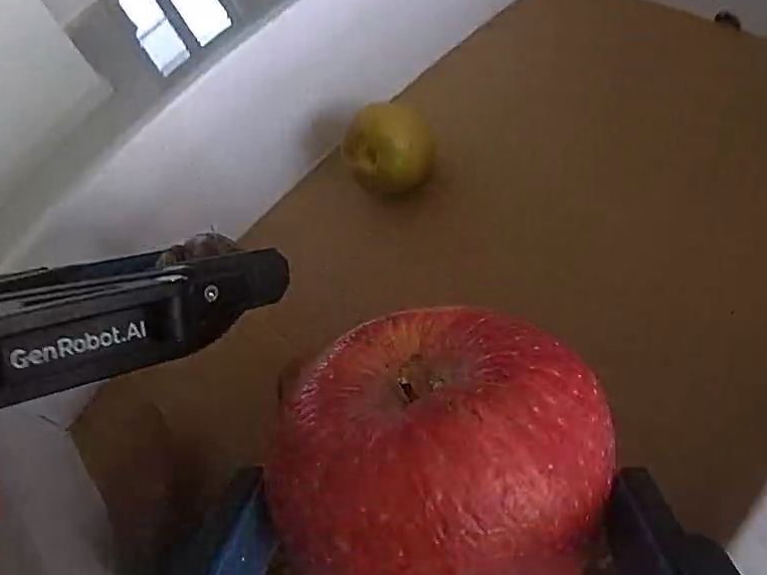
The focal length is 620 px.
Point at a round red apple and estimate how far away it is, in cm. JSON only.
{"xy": [442, 450], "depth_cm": 9.5}
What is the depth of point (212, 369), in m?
0.291
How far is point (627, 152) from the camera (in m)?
0.289
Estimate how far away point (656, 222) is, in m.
0.263
